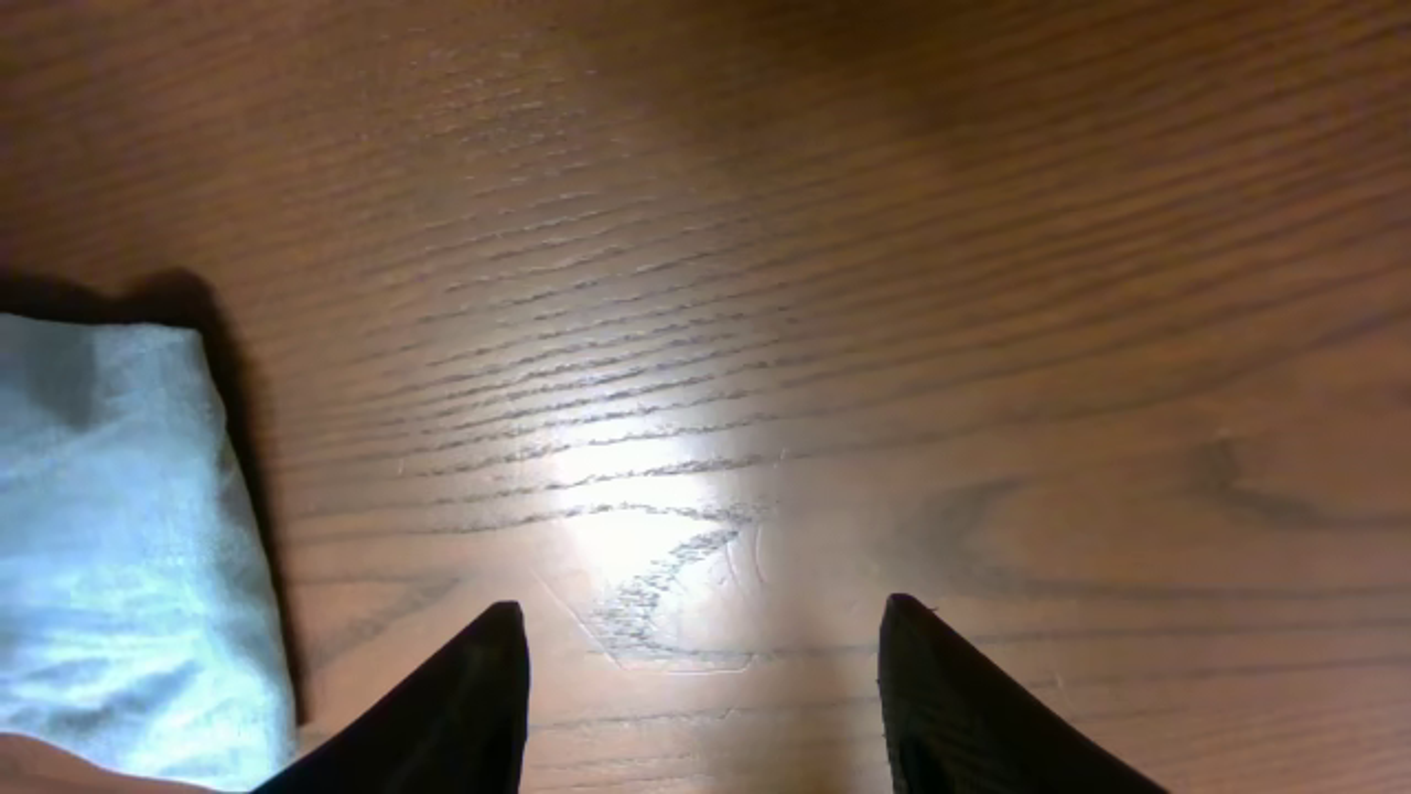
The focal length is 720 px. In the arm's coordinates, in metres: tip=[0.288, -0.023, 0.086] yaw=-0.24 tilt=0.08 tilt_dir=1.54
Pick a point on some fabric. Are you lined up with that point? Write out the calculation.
Fabric: pixel (144, 673)
Where the gripper would land: (707, 394)
Error right in the picture ≈ -0.182 m
Error up in the picture ≈ -0.101 m
Picture right, in the arm's axes = (cos(yaw), sin(yaw)) = (cos(-0.24), sin(-0.24)) = (0.971, -0.238)
Picture up, in the arm's axes = (-sin(yaw), cos(yaw)) = (0.238, 0.971)
Move = error right × picture right + error up × picture up = -0.182 × (0.971, -0.238) + (-0.101) × (0.238, 0.971) = (-0.201, -0.055) m
Goal = tip + move = (0.288, -0.023) + (-0.201, -0.055) = (0.087, -0.078) m
Length of the move = √((-0.201)² + (-0.055)²) = 0.208 m
Lined up (within 0.02 m)? 0.208 ≥ 0.02, so no
